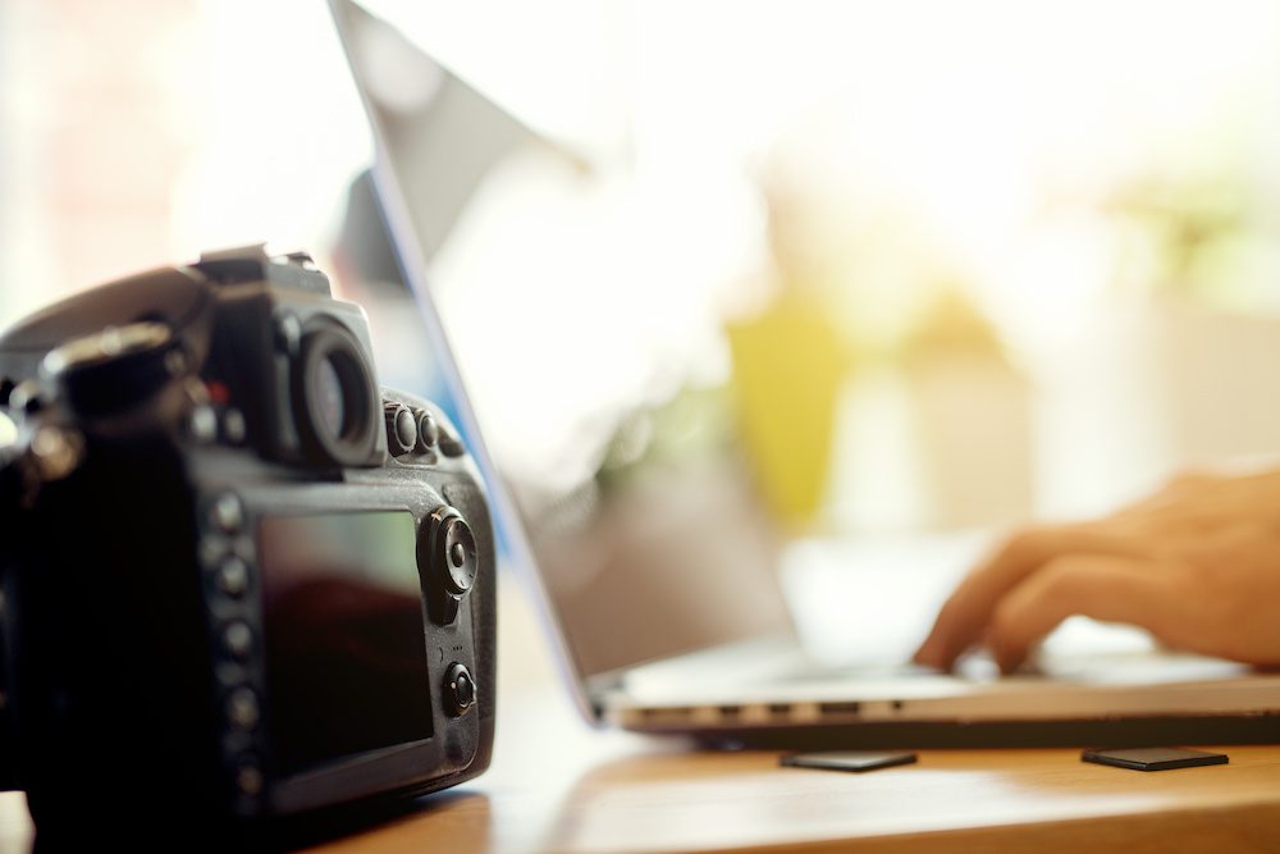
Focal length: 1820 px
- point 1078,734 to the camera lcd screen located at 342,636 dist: 19.7 cm
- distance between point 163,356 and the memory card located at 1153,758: 23.5 cm
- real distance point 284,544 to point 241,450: 2.0 cm
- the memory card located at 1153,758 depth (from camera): 41.3 cm
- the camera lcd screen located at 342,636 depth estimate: 37.3 cm
